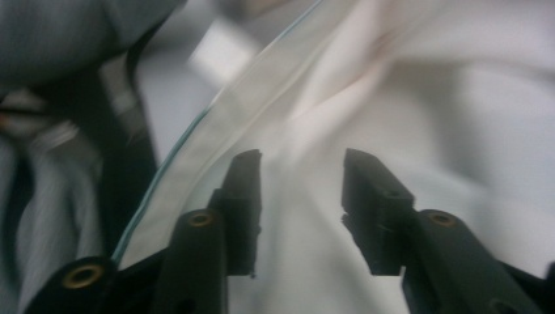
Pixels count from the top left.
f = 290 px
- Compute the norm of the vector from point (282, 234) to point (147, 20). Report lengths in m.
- About 0.233 meters.
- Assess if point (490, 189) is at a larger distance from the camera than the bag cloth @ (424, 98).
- No.
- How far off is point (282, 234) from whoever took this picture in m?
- About 0.172 meters.
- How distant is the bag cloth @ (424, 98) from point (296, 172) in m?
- About 0.102 meters.
